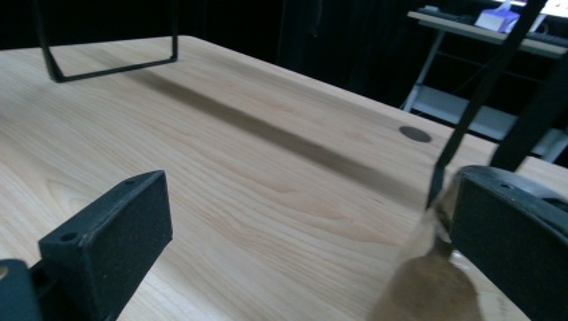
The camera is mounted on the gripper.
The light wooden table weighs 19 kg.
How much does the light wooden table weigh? The light wooden table weighs 19 kg.
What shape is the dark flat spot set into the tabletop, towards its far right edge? It is round, though it looks like an oval from this angle.
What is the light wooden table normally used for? It is used for working at or putting things on.
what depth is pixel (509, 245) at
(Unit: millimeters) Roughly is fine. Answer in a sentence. The camera is separated from pixel (509, 245) by 71 mm.
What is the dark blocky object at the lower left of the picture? a gripper finger
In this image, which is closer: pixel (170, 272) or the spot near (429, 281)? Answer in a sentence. Out of pixel (170, 272) and the spot near (429, 281), closest to the camera is the spot near (429, 281).
